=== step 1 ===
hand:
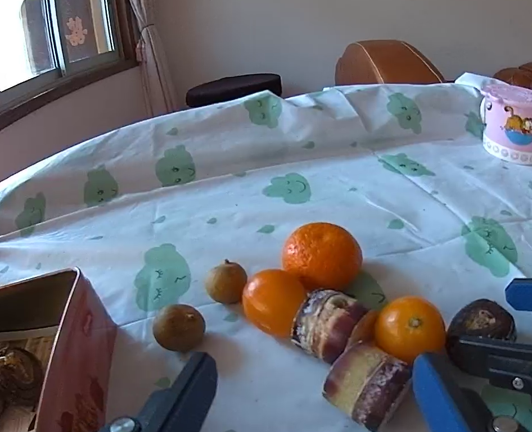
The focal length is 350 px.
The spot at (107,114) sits 68.9 in from the camera.
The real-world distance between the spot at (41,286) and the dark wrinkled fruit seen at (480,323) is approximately 9.9 in.
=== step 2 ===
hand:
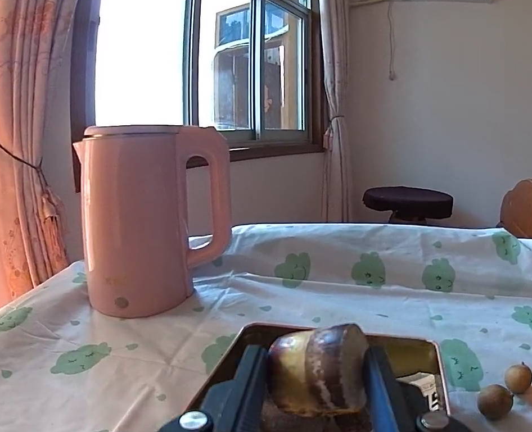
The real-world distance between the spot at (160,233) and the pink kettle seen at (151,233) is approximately 0.5 in.
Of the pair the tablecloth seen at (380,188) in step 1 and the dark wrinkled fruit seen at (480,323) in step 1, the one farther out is the tablecloth.
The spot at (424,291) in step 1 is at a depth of 7.3 in.
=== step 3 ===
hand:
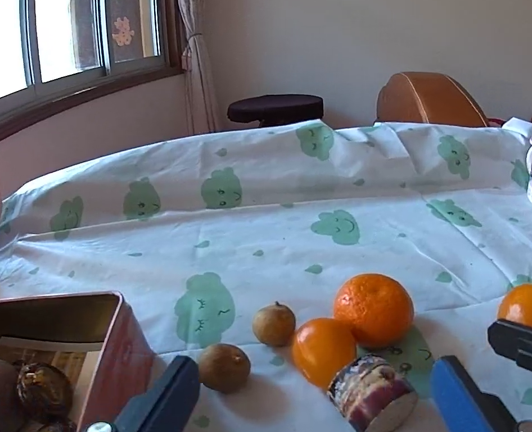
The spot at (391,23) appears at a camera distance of 78.2 in.
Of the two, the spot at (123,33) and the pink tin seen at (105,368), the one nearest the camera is the pink tin seen at (105,368).
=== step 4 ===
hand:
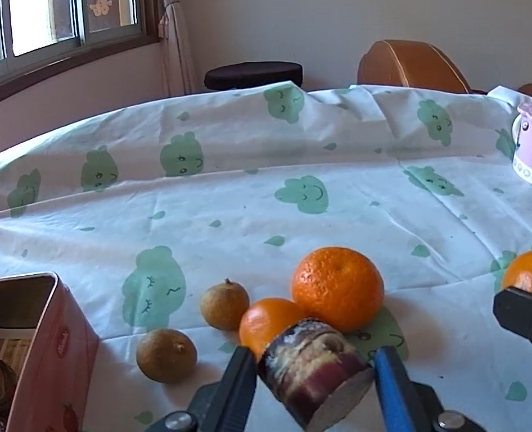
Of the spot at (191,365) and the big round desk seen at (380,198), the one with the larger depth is the big round desk seen at (380,198).
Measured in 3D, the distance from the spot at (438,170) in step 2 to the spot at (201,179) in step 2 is 68.0 in.
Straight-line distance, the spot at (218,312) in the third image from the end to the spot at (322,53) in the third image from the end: 89.9 in.
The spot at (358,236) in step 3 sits 11.6 in from the camera.
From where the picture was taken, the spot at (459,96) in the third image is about 45.8 in away.
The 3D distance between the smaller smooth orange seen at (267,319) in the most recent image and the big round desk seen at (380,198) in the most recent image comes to 6.8 in.
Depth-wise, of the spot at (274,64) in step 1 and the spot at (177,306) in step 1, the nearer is the spot at (177,306) in step 1.
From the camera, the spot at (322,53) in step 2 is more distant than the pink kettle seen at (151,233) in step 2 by 73.0 in.
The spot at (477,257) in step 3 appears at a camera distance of 9.6 in.
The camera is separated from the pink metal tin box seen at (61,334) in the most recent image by 5.3 in.
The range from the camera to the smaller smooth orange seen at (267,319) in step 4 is 5.6 in.
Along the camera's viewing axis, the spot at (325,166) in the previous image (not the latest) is 14.7 in out.
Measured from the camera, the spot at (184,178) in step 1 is 14.3 in away.
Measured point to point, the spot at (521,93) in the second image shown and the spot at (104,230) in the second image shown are 102.2 in apart.
